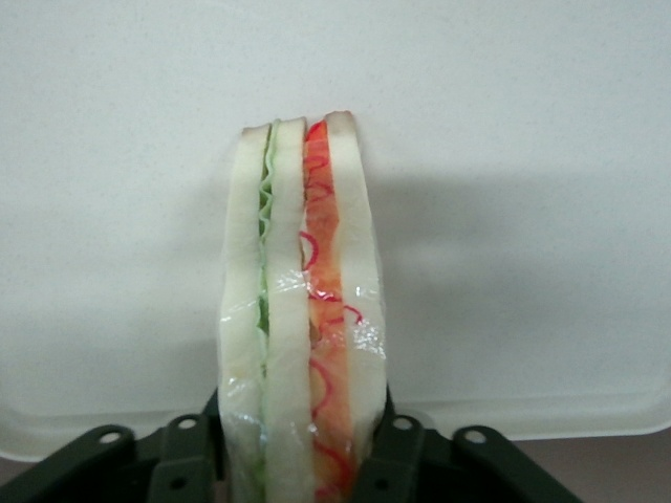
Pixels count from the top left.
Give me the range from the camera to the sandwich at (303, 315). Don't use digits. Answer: One hundred twenty millimetres.
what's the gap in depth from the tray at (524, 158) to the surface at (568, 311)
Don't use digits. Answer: Twenty-seven millimetres.
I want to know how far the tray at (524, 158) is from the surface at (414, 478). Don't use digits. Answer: One hundred forty-four millimetres.
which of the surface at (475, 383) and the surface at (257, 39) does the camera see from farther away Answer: The surface at (475, 383).
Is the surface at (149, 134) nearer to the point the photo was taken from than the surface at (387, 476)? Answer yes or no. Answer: No.
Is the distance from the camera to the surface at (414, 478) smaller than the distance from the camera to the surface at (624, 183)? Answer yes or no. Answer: Yes.
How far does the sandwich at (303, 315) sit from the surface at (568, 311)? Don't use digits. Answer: One hundred fifty-three millimetres.
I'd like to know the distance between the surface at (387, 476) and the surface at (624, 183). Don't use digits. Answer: One hundred seventy-four millimetres.
